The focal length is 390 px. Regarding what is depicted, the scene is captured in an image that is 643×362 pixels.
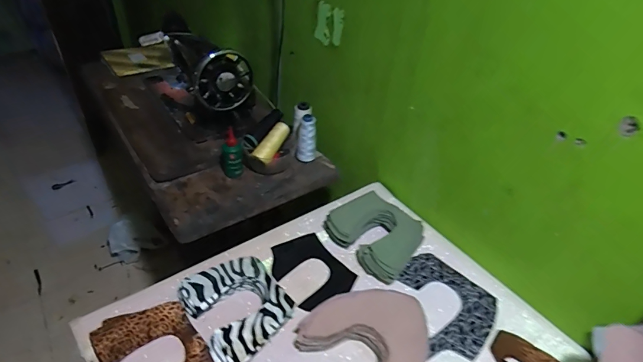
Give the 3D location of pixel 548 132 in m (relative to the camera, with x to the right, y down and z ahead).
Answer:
(0.307, -0.066, 0.532)

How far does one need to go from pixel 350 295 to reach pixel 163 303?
287mm

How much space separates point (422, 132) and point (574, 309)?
37.0 cm

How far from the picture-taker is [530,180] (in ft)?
1.91

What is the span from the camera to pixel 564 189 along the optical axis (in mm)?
547

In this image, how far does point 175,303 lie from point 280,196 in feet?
1.03

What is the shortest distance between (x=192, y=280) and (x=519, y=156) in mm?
531

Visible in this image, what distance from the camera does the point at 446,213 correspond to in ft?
2.42

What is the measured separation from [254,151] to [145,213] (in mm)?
834

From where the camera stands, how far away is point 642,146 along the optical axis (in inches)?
17.86

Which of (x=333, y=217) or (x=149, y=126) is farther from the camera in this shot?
(x=149, y=126)

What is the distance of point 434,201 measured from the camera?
2.469ft

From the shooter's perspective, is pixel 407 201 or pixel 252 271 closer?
pixel 252 271

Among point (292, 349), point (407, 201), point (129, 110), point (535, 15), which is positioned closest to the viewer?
point (535, 15)

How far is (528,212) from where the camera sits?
0.61 metres

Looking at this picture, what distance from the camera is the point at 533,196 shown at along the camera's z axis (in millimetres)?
590

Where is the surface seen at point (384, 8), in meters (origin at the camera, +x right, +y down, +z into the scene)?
(0.109, -0.299, 0.684)

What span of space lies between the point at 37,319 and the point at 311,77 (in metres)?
1.23

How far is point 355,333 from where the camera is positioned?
0.58 meters

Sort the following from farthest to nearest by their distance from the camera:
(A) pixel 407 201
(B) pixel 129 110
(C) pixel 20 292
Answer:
1. (C) pixel 20 292
2. (B) pixel 129 110
3. (A) pixel 407 201

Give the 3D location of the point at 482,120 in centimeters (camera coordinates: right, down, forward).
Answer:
(25.4, -9.6, 62.1)

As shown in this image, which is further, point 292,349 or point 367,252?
point 367,252

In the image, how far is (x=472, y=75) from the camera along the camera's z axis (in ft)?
2.01
